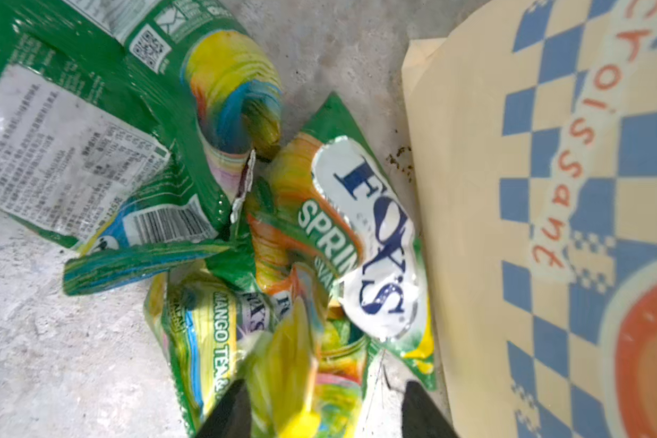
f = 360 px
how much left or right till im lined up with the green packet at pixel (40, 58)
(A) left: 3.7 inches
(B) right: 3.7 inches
A

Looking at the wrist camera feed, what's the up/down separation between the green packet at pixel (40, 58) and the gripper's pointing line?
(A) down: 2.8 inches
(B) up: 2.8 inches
B

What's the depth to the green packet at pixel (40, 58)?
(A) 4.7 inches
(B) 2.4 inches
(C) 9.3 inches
A

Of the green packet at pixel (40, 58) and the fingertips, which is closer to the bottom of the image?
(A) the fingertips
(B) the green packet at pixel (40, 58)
A

